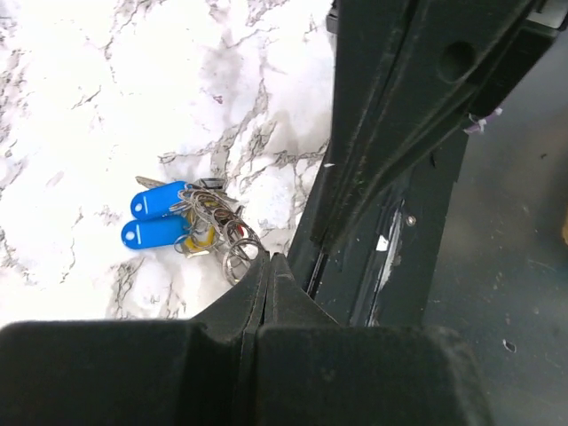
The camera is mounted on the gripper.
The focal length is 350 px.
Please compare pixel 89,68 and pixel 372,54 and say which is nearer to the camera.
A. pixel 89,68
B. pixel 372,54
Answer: B
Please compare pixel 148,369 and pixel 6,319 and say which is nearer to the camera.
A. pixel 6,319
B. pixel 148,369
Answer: B
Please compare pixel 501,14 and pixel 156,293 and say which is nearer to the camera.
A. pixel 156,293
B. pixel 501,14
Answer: B
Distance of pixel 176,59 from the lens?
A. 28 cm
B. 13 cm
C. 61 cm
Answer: A
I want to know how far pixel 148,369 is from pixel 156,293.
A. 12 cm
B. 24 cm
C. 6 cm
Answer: B
